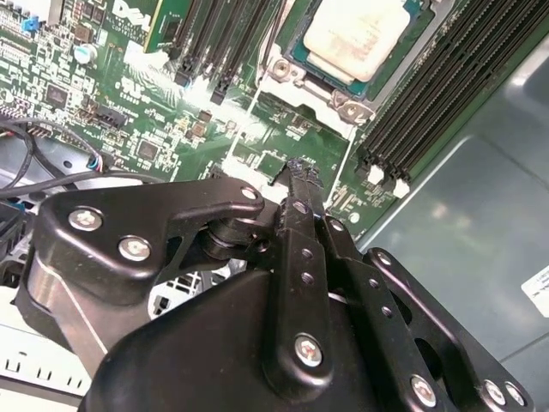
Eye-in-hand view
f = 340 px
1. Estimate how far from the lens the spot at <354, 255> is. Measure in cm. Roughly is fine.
approx. 11 cm
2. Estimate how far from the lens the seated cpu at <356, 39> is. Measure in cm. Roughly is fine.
approx. 17 cm
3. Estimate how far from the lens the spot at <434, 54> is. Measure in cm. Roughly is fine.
approx. 18 cm
